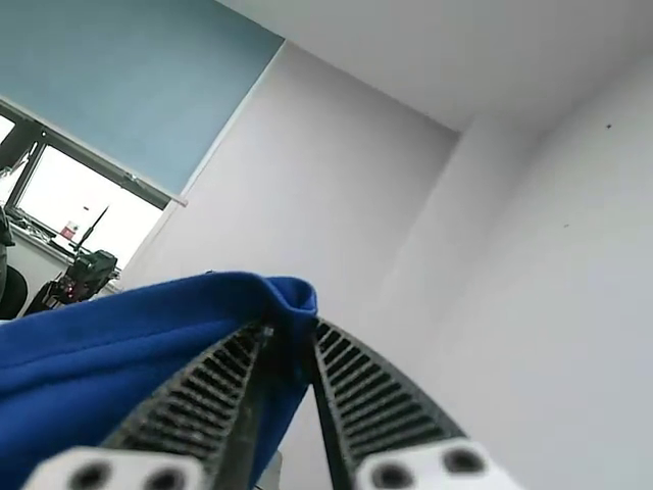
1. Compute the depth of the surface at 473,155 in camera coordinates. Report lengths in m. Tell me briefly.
Estimated at 1.81 metres.
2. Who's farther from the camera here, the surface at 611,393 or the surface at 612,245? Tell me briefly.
the surface at 612,245
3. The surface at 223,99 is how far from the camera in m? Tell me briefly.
2.01 metres from the camera.
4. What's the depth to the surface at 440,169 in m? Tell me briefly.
1.94 metres from the camera.
